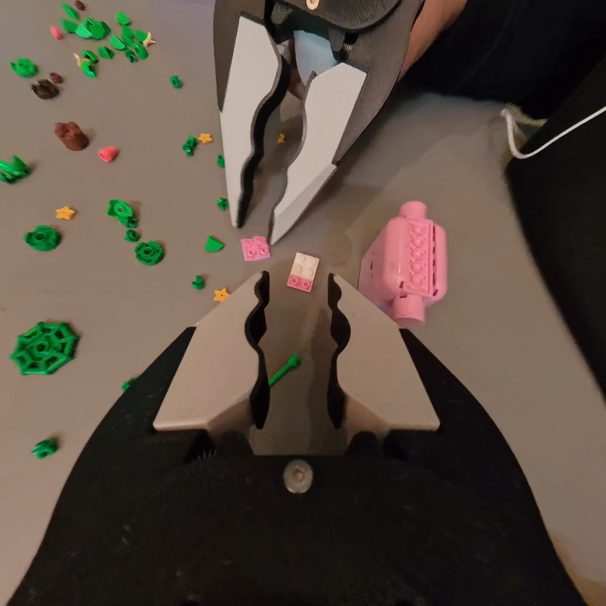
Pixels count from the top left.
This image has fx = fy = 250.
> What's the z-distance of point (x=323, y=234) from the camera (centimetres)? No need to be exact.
It's roughly 19 centimetres from the lens.
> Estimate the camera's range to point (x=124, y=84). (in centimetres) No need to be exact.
Maybe 21 centimetres.
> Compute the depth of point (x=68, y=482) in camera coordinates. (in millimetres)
52 millimetres.
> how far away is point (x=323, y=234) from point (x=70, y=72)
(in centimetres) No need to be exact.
Best guess: 25 centimetres.
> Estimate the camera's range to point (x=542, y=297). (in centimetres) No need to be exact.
20 centimetres or so.
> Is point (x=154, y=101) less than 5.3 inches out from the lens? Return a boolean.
false
